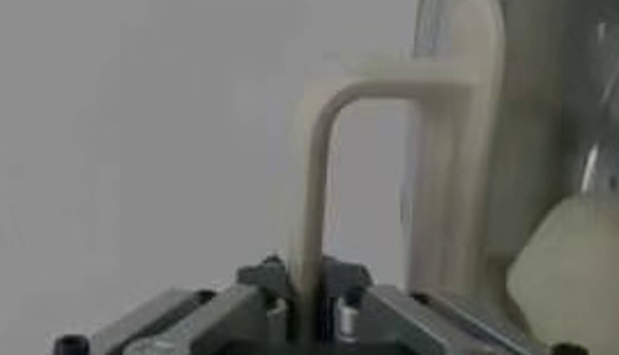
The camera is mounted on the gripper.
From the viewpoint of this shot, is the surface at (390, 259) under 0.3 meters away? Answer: No
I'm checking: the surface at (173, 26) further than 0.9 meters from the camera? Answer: No
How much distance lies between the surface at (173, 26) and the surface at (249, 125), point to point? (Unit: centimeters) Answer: Around 7.7 centimeters
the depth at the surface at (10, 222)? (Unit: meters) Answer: Around 0.469 meters
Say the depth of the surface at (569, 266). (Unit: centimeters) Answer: Around 26.8 centimeters
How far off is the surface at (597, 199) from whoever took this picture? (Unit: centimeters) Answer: Around 28.7 centimeters
